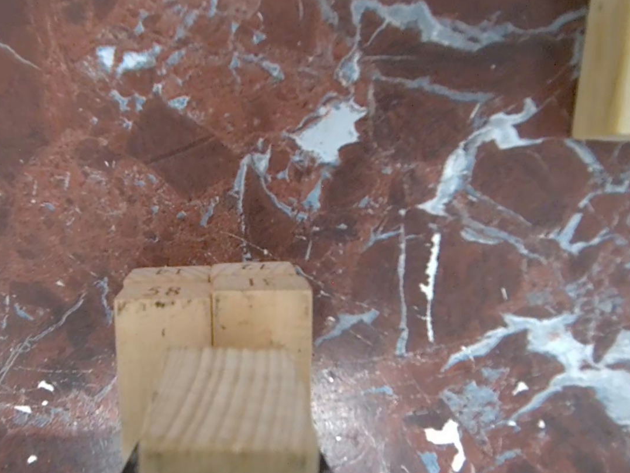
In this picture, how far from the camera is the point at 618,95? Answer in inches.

5.0 inches.

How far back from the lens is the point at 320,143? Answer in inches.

4.9 inches.

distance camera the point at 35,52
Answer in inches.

4.0 inches.

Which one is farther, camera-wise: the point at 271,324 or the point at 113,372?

The point at 113,372.

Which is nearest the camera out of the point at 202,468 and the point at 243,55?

The point at 202,468.

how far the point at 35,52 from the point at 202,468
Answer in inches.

4.6 inches.

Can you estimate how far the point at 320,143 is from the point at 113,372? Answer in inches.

3.8 inches.

